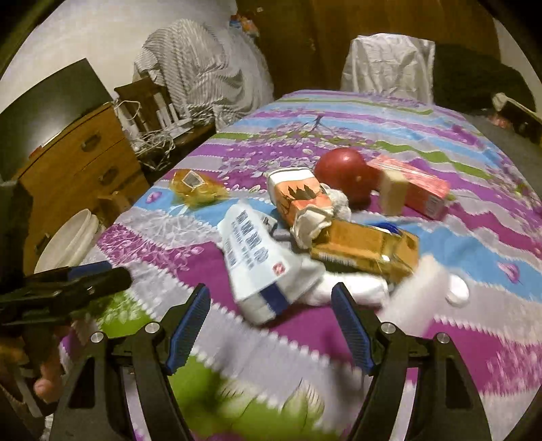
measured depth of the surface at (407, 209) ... 22.2 centimeters
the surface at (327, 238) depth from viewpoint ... 18.4 centimeters
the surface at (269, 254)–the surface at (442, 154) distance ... 43.7 centimeters
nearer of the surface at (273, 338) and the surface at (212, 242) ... the surface at (273, 338)
